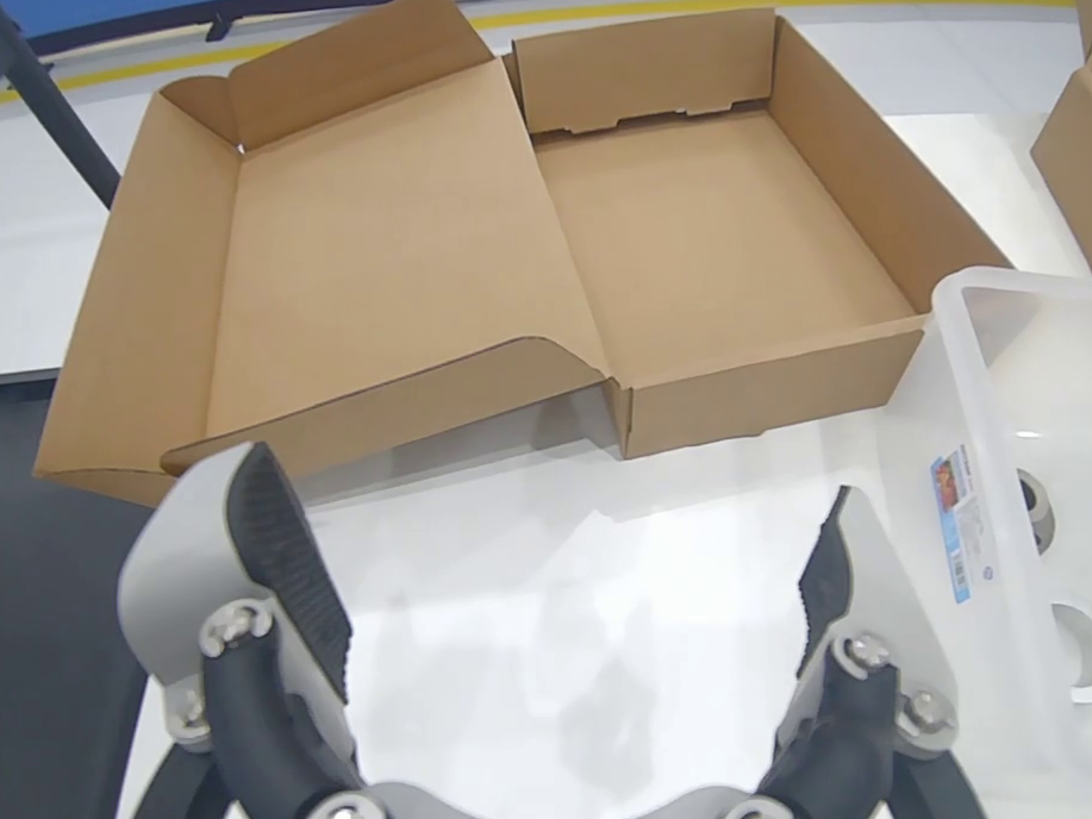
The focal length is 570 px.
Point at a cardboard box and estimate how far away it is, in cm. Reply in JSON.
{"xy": [342, 258], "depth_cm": 31.8}
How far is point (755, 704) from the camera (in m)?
0.238
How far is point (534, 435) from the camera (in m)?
0.304
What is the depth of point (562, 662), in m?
0.252
